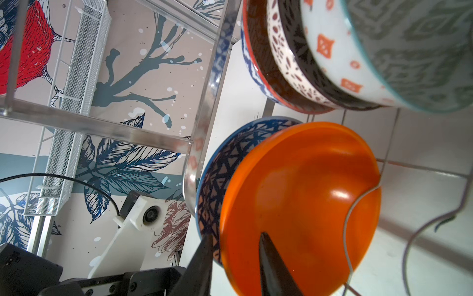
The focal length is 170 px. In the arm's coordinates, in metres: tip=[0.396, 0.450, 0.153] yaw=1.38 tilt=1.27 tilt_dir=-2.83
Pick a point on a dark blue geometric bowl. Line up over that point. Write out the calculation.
Dark blue geometric bowl: pixel (225, 158)
Spot straight below the gripper: (241, 240)
Offset right in the image: about 0.000 m
Offset up in the image: about 0.046 m
Image right, in the arm's axes = (cos(yaw), sin(yaw)) = (cos(1.38), sin(1.38)) = (0.190, 0.982)
Image up, in the arm's axes = (-sin(yaw), cos(yaw)) = (-0.982, 0.190)
Move = offset right * image right + offset up * image up = 0.000 * (0.190, 0.982) + 0.046 * (-0.982, 0.190) = (-0.045, 0.009) m
Target = tip + move = (0.396, 0.450) + (-0.045, 0.009) = (0.351, 0.459) m
Length of the move = sqrt((-0.045)^2 + 0.009^2) = 0.046 m
Lined up before moving (within 0.02 m)? 0.046 >= 0.02, so no
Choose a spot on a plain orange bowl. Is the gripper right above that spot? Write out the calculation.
Plain orange bowl: pixel (307, 195)
Spot straight below the gripper: (241, 240)
Offset right in the image: about 0.016 m
Offset up in the image: about 0.028 m
Image right, in the arm's axes = (cos(yaw), sin(yaw)) = (cos(1.38), sin(1.38)) = (0.190, 0.982)
Image up, in the arm's axes = (-sin(yaw), cos(yaw)) = (-0.982, 0.190)
Move = offset right * image right + offset up * image up = 0.016 * (0.190, 0.982) + 0.028 * (-0.982, 0.190) = (-0.024, 0.021) m
Target = tip + move = (0.396, 0.450) + (-0.024, 0.021) = (0.372, 0.471) m
Length of the move = sqrt((-0.024)^2 + 0.021^2) = 0.032 m
Lined up (within 0.02 m)? 0.032 >= 0.02, so no
